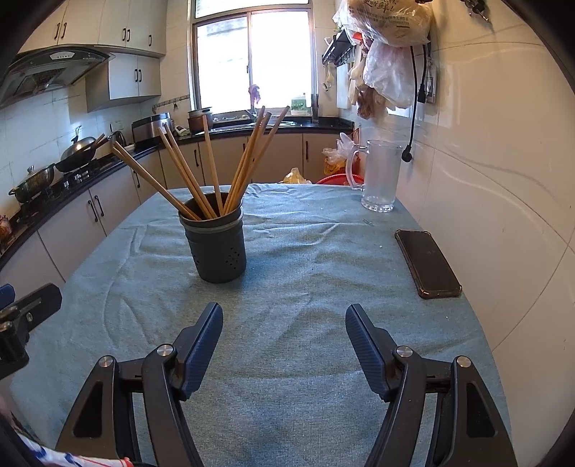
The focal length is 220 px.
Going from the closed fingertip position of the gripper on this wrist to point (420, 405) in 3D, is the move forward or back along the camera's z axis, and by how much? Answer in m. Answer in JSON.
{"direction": "back", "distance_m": 0.085}

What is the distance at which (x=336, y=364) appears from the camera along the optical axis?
19.5cm

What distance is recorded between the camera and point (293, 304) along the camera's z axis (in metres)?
0.262

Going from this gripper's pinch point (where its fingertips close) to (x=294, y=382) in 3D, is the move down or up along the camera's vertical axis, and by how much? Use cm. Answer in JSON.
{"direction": "down", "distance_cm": 9.0}

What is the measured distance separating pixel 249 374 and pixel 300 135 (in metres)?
1.419

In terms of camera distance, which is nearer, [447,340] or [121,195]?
[447,340]

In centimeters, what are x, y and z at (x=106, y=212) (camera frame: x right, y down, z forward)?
(-99.1, -20.0, 93.3)

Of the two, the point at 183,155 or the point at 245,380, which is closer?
the point at 245,380

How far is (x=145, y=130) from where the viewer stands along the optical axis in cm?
124.6

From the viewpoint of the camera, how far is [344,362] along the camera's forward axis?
0.643 feet

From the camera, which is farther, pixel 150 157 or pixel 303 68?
pixel 303 68

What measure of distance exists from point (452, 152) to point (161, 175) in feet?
5.819

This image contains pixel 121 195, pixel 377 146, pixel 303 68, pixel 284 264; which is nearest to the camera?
pixel 284 264

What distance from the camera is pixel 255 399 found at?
6.57 inches

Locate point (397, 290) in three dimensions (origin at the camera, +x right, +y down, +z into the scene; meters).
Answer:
(0.156, 0.057, 0.271)

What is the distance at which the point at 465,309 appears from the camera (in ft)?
0.738

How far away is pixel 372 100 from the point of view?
801 millimetres

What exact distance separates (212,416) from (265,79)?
2201 mm

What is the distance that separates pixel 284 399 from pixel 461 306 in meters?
0.266

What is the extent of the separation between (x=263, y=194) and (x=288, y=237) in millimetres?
201

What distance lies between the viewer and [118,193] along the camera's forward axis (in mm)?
1016

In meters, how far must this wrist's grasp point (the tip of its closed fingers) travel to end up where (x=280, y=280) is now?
0.168

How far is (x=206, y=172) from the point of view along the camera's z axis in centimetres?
149.0

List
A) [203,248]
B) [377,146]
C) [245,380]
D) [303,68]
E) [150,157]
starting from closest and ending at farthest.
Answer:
1. [245,380]
2. [203,248]
3. [377,146]
4. [150,157]
5. [303,68]

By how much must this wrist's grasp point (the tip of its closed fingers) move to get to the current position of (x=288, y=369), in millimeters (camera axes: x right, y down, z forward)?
(4, 82, 64)

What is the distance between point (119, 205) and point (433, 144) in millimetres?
1510

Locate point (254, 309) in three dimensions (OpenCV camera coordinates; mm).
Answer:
(-35, 73, 256)
